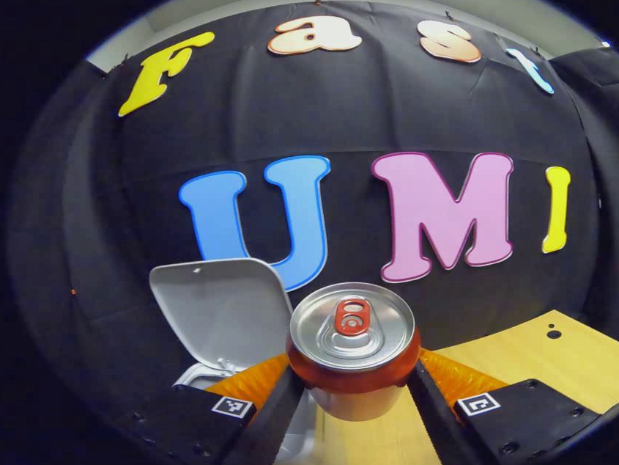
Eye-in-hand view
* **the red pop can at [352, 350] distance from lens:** 8.4 cm
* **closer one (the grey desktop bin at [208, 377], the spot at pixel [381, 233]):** The grey desktop bin at [208, 377]
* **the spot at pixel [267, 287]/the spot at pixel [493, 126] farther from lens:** The spot at pixel [493, 126]
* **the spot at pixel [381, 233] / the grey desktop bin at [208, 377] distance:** 44.6 cm
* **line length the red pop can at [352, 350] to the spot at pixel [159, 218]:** 58.1 cm
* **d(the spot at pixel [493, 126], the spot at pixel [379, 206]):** 38.7 cm
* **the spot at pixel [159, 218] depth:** 49.9 cm
